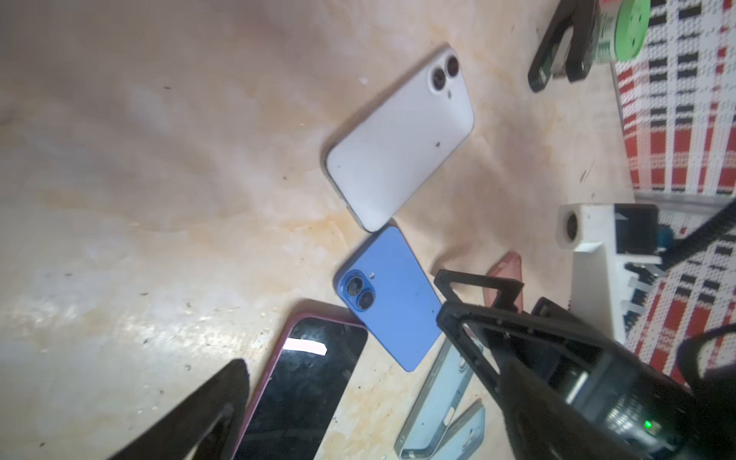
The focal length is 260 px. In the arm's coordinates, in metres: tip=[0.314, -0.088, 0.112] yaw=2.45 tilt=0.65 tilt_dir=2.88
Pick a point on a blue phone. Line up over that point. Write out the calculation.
Blue phone: pixel (381, 283)
Spot straight below the gripper: (284, 279)
Gap right in the picture ~ 0.078 m
Gap up in the picture ~ -0.021 m
Picture right, in the arm's axes = (cos(yaw), sin(yaw)) = (cos(2.45), sin(2.45)) = (-0.770, 0.638)
Picture up, in the arm's axes = (-sin(yaw), cos(yaw)) = (-0.638, -0.770)
Move = gap right * picture right + gap up * picture up = 0.078 * (-0.770, 0.638) + (-0.021) * (-0.638, -0.770) = (-0.047, 0.066) m
Target = tip + move = (0.314, -0.088) + (-0.047, 0.066) = (0.267, -0.022) m
Length of the move = sqrt((-0.047)**2 + 0.066**2) = 0.081 m
Lined up already (within 0.02 m)? 0.081 >= 0.02, so no
